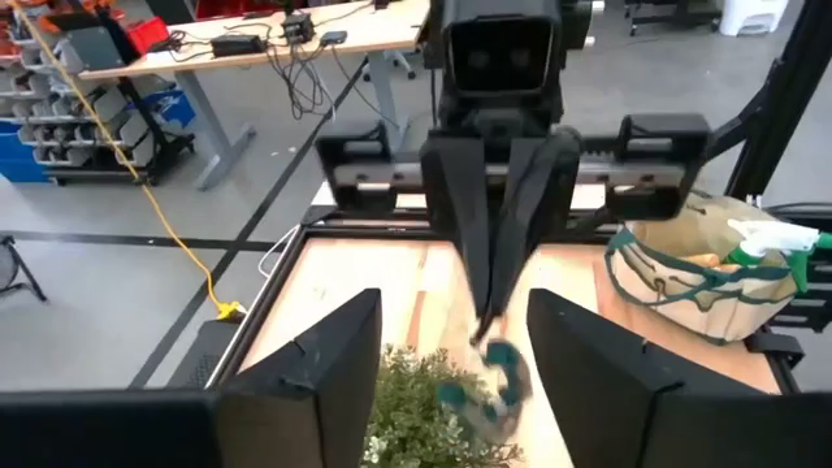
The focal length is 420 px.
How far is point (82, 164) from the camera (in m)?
2.760
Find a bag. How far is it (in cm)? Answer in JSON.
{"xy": [718, 303], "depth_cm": 49.5}
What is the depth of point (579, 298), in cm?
64.4
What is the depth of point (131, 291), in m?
2.071
